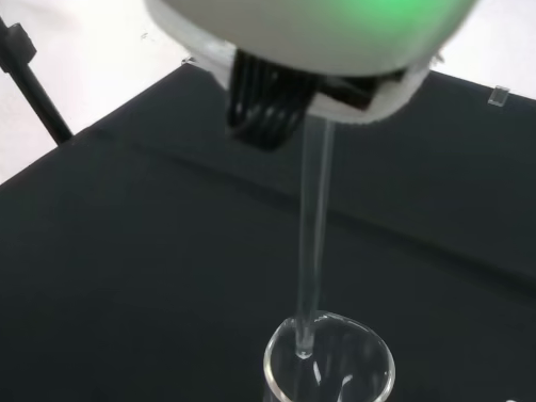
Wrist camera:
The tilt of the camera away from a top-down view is 53 degrees.
